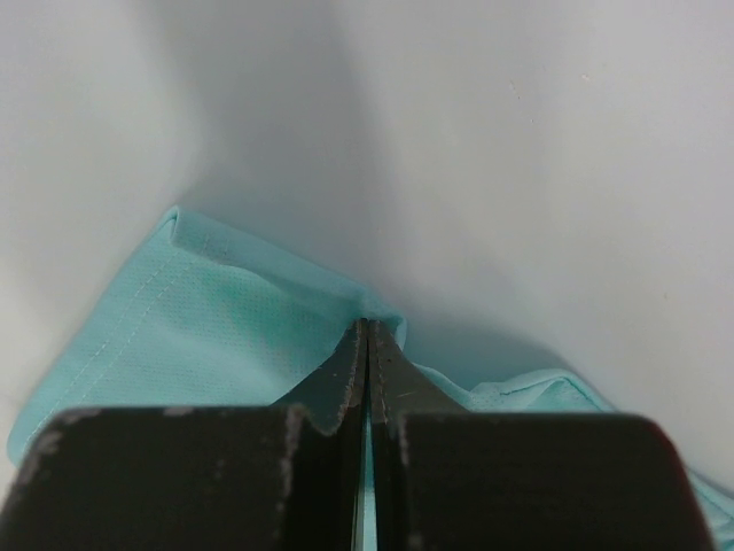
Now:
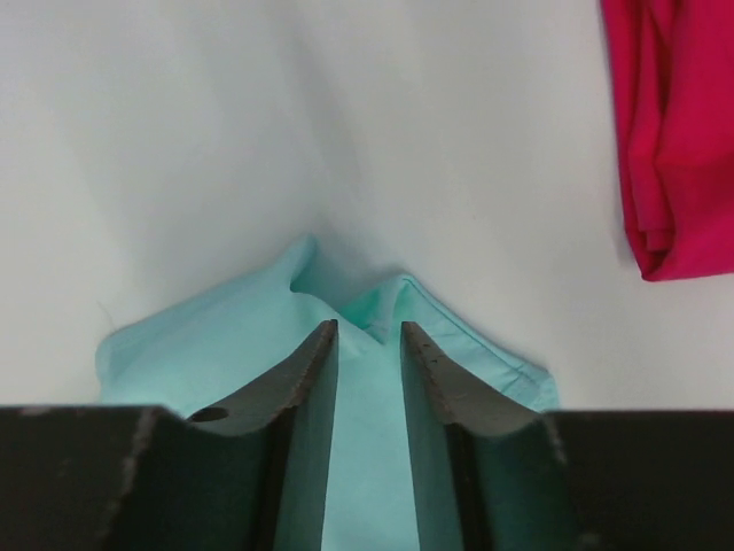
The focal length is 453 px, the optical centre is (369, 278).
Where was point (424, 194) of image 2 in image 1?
[610, 232]
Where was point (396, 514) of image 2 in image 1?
out of view
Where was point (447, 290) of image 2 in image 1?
[625, 390]
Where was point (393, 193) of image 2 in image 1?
[554, 227]
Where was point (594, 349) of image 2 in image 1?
out of view
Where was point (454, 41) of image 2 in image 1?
out of view
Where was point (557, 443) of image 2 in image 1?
on the gripper
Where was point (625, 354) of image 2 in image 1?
out of view
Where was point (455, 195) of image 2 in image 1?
[665, 237]
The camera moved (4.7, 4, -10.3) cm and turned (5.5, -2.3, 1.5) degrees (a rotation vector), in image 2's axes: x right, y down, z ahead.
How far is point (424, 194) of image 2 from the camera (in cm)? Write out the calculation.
Same point in image 1: (610, 232)
Lens distortion: small
Corrected for the turn = (610, 232) rotated by (-5.5, 2.3, -1.5) degrees = (632, 268)
Disparity in x = 632 - 424 = 208 px
Pixels from centre = 632 - 369 = 263 px
Depth = (focal length * move right - pixels from centre * move ahead) / disparity = (453 * 4.7 - 263 * (-10.3)) / 208 = (2129.1 - (-2708.9)) / 208 = 4838 / 208 = 23.3 cm
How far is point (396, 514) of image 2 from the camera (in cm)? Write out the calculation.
Same point in image 1: out of view, so can't triangulate
Depth: about 27.1 cm
